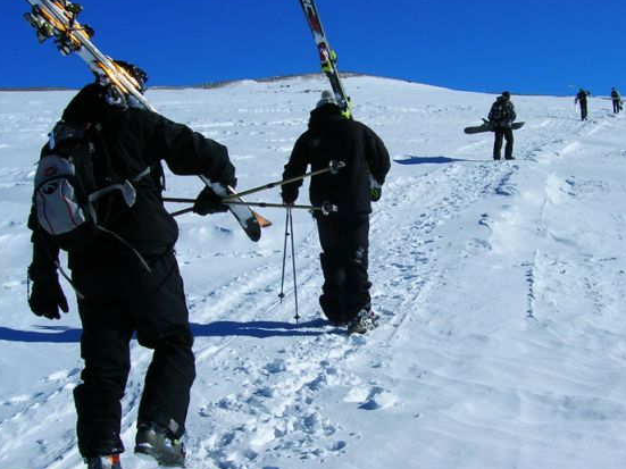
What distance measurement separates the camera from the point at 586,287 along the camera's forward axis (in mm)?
5822

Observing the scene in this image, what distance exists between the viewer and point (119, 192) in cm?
310

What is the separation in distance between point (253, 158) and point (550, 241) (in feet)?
26.4

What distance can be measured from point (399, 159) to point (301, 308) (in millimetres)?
9689

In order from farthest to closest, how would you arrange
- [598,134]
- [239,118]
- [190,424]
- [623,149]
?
[239,118] > [598,134] > [623,149] > [190,424]

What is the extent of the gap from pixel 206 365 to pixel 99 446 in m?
1.68

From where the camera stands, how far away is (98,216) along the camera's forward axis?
308cm

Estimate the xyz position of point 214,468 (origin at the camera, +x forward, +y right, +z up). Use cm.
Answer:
(318, -43, -103)

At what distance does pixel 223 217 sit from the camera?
31.5ft

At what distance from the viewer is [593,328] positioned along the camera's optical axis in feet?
15.5

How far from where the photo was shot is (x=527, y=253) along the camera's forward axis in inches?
285

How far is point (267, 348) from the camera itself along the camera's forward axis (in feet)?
16.2

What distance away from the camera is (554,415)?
341cm

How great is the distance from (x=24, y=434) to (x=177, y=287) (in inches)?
48.6

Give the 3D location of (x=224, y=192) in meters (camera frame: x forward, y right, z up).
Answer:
(4.11, -0.49, 0.24)

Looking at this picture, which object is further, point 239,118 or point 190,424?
point 239,118

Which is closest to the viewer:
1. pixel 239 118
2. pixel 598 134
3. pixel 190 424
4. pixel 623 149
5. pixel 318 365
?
pixel 190 424

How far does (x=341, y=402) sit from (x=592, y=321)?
2.11m

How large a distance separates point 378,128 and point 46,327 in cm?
1630

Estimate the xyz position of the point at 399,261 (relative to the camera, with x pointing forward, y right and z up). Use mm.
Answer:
(7476, 905, -285)

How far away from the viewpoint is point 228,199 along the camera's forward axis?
406 centimetres

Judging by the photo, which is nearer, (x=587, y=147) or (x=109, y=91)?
(x=109, y=91)

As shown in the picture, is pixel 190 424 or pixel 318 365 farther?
pixel 318 365
